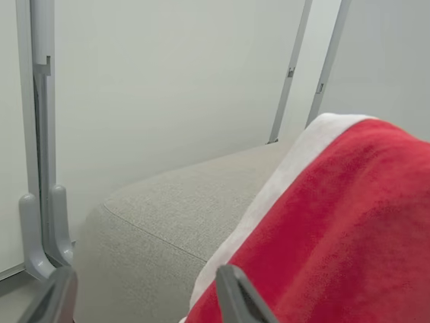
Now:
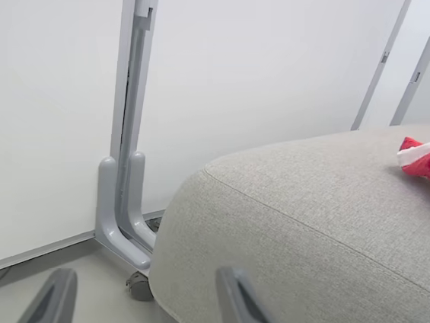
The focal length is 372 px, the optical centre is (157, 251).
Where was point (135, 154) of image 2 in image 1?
[55, 187]
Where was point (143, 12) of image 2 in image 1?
[41, 60]
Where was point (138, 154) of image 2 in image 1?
[58, 187]
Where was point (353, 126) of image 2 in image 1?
[270, 138]
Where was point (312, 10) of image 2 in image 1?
[210, 39]
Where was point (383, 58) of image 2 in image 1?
[290, 72]
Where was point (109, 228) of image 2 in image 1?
[38, 260]
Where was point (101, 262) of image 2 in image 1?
[35, 292]
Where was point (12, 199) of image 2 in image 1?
out of view
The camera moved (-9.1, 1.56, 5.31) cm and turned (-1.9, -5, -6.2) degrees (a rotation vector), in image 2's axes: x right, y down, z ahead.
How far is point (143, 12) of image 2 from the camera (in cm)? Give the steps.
Same point in image 1: (41, 60)
Lens distortion: too large to triangulate
Depth ≈ 62.8 cm
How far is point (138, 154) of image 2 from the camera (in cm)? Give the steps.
Same point in image 1: (58, 187)
Lens distortion: small
Without the rotation = (58, 187) rotated by (1.9, 5, 6.2) degrees = (99, 167)
Shift in x = 99 - 138 = -39 px
Pixels from centre = 99 - 157 = -58 px
Depth = (focal length * move right - pixels from centre * move ahead) / shift = (372 * (-9.1) - (-58) * 5.31) / (-39) = (-3385.2 - (-307.98)) / (-39) = -3077.22 / (-39) = 78.9 cm
